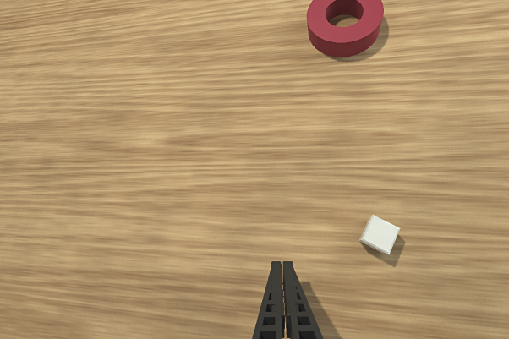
the block offset from fingertips along pointing direction (millimetres) = 7
gripper advance to level with the roll of tape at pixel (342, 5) (millimetres) = 120
the roll of tape lateral displacement relative to the gripper (millimetres) = 58 to the right
side offset from the fingertips to the block (millimetres) = 62 to the right
the spot at pixel (15, 40) lateral offset relative to the gripper (millimetres) = 326 to the left
TCP lateral offset to the spot at pixel (185, 2) (millimetres) = 101 to the left
shift to point the jaws at the spot at pixel (210, 107) (millimetres) = 61 to the left, 91 up
wrist image vertical delta from the gripper's centerline to the roll of tape (millimetres) = 182 up
